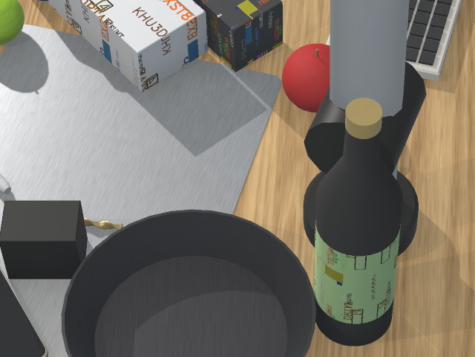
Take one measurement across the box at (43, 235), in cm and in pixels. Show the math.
Physical size ≈ 8.1 cm
Edge pixels: (43, 200), (43, 279)
Size in the image = 279 - 200 = 79 px
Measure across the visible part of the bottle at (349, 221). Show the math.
Physical size ≈ 7.4 cm
Edge pixels: (315, 219), (400, 224)
Size in the image = √((400 - 315)² + (224 - 219)²) = 85 px
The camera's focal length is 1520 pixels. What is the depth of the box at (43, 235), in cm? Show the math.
Depth = focal length × physical size / size in the image = 1520 × 8.1 / 79 = 155.8 cm
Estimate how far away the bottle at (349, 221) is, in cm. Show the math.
Depth = focal length × physical size / size in the image = 1520 × 7.4 / 85 = 132.3 cm
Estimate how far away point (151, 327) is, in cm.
146.7
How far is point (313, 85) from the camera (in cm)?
158.4
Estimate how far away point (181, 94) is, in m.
1.654
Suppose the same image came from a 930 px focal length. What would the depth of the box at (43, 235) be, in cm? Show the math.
Depth = focal length × physical size / size in the image = 930 × 8.1 / 79 = 95.4 cm
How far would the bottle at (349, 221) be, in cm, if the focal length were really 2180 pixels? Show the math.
Depth = focal length × physical size / size in the image = 2180 × 7.4 / 85 = 189.8 cm
